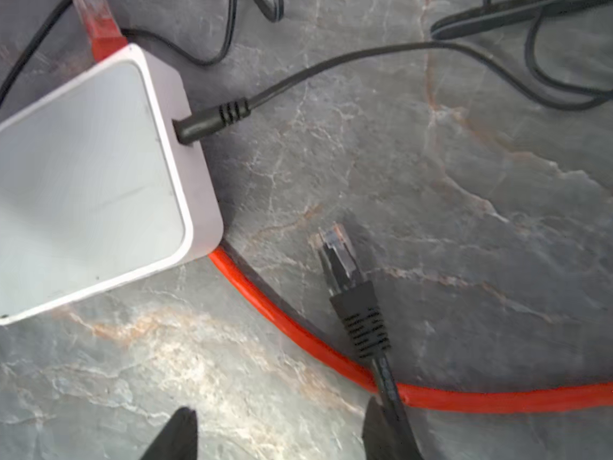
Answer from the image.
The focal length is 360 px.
Measured from the camera, the spot at (601, 3) is 11.9 centimetres away.
The range from the camera to the spot at (380, 147) is 13.1 centimetres.
The range from the camera to the spot at (509, 25) is 12.4 centimetres.
distance from the spot at (275, 210) to the spot at (601, 3) is roughly 12.1 centimetres
In this image, the depth of the spot at (191, 406) is roughly 14.3 centimetres.
Relative to the camera, the spot at (561, 359) sits at a depth of 12.1 centimetres.
